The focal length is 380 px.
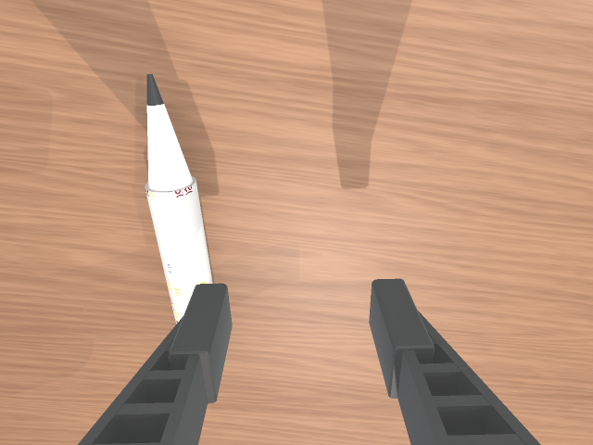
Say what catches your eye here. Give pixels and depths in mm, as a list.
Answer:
- marker (174, 207): 139 mm

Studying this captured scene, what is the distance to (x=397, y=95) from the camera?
0.463ft

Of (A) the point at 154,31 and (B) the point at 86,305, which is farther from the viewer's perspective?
(B) the point at 86,305

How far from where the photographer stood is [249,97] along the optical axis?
0.140 metres

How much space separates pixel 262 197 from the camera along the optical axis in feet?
0.518

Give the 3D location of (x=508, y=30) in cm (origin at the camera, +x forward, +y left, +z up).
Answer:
(13.2, -7.3, 6.6)

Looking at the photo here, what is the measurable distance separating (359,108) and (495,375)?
0.166 meters

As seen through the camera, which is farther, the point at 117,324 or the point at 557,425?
the point at 557,425

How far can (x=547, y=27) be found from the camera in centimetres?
13.2

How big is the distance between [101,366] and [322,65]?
0.592 feet

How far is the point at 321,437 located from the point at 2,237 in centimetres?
19.6

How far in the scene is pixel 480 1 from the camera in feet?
0.420

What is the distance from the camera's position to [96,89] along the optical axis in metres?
0.137

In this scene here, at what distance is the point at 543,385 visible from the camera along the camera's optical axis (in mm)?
215

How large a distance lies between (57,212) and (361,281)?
134 mm

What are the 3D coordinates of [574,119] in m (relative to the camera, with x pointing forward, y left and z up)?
(0.147, -0.106, 0.039)

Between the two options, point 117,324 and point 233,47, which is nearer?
point 233,47

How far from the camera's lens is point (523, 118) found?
0.146 meters
